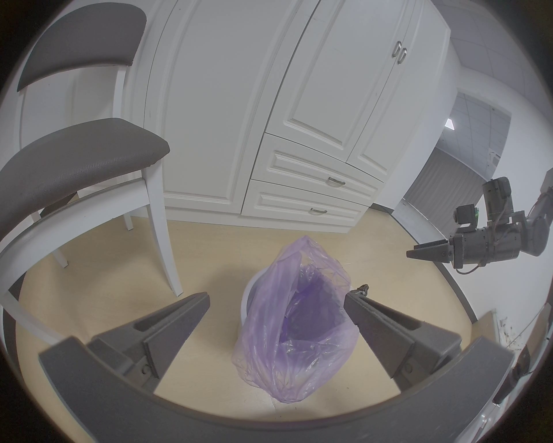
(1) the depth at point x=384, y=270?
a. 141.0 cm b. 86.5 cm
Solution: b. 86.5 cm
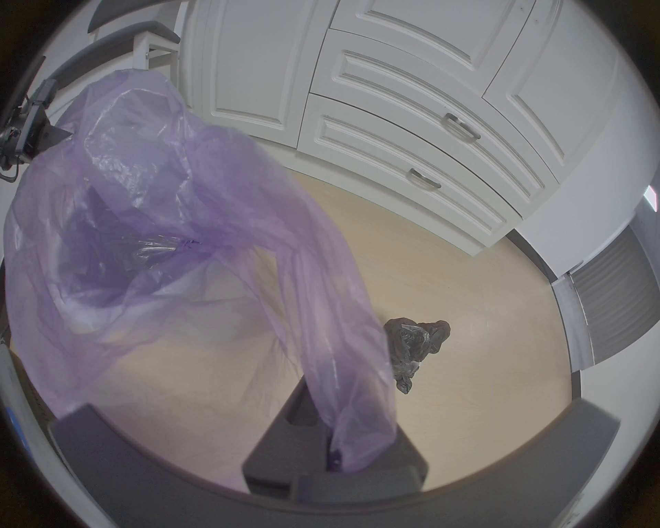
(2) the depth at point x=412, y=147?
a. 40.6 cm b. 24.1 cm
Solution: a. 40.6 cm
